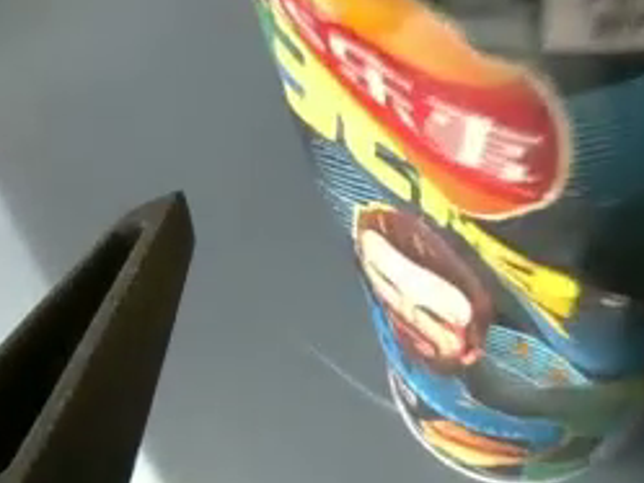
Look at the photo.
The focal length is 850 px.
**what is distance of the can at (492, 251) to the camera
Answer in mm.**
It's roughly 92 mm from the lens.

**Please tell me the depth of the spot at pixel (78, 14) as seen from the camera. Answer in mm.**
Close to 324 mm.

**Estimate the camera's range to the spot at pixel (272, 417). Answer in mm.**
About 240 mm.

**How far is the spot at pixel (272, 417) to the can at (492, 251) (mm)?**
About 159 mm apart.

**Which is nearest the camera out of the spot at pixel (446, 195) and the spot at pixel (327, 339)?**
Pretty sure it's the spot at pixel (446, 195).

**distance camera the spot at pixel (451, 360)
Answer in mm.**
The camera is 136 mm from the spot at pixel (451, 360).

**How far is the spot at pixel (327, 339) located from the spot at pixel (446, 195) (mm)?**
It comes to 166 mm.

